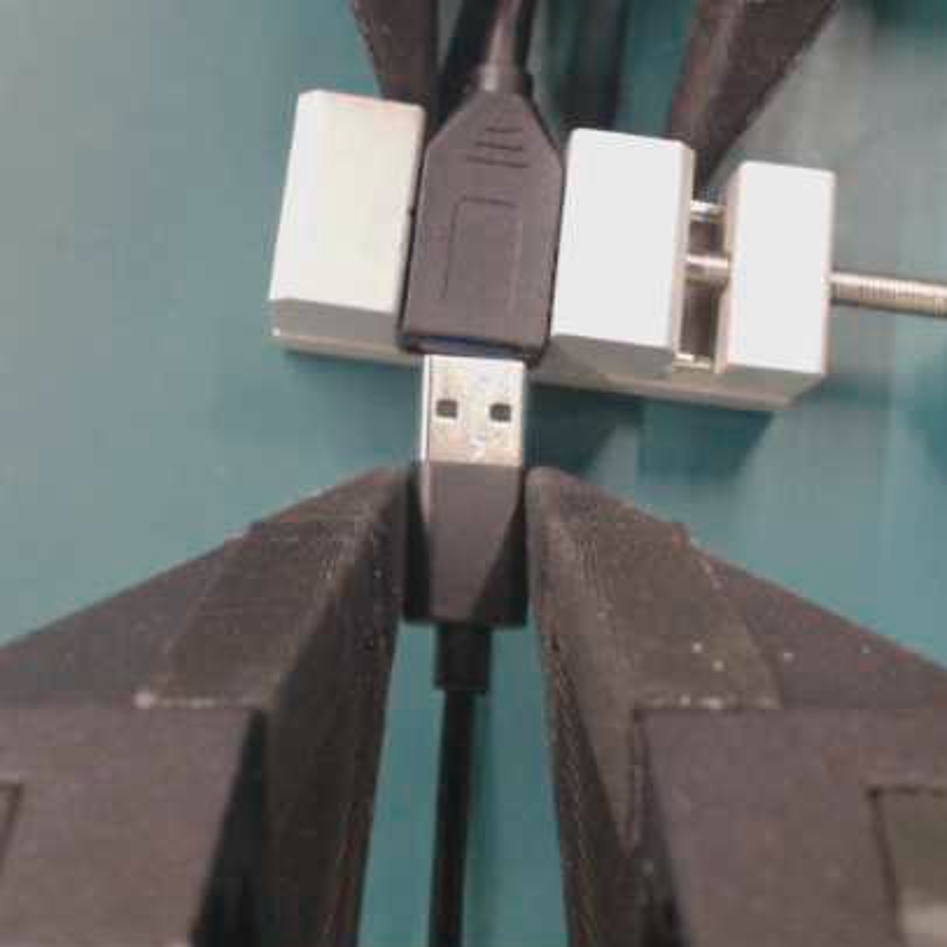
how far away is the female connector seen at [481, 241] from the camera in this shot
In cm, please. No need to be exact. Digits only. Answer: 16
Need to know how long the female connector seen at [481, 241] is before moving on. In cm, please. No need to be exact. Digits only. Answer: 3
